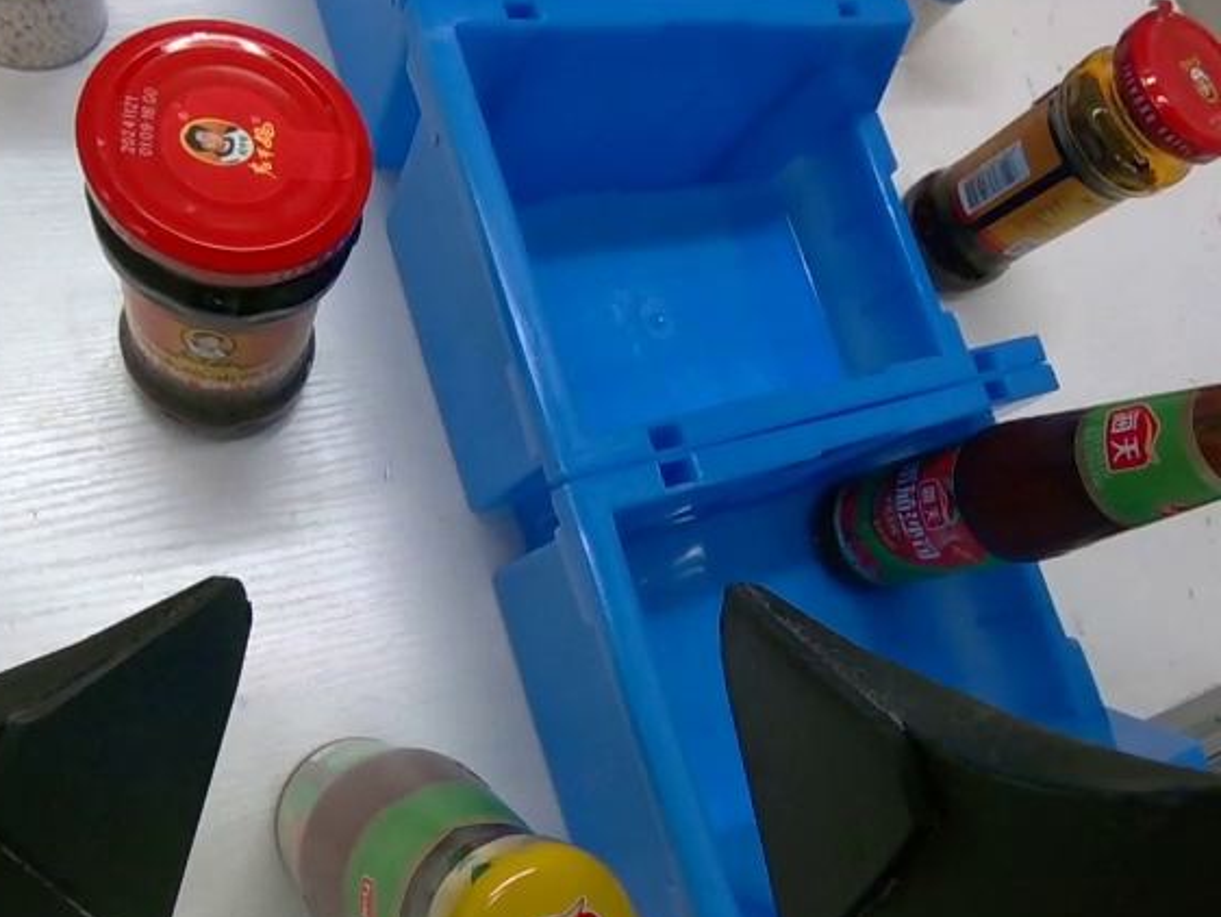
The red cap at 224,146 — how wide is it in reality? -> Approximately 6.5 cm
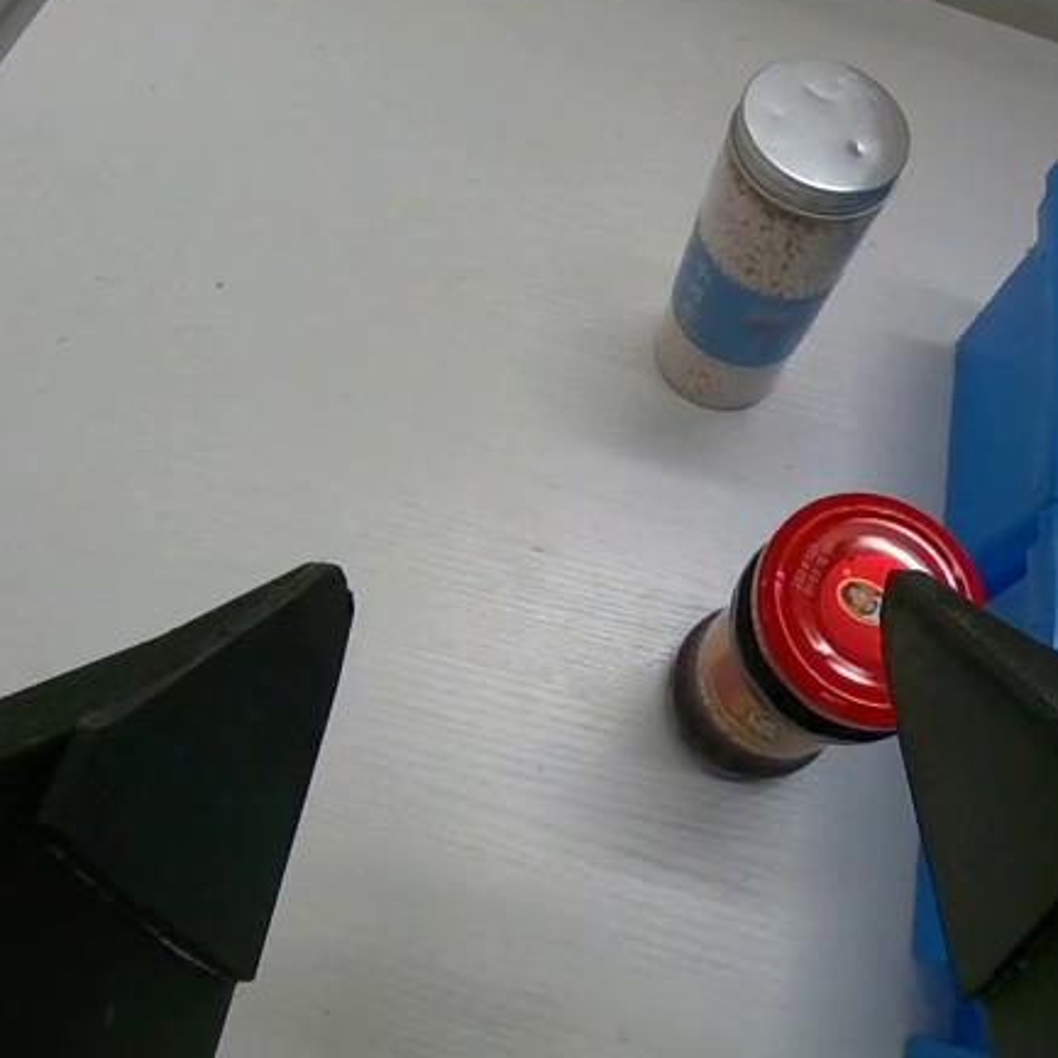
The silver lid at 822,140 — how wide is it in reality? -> Approximately 5.5 cm
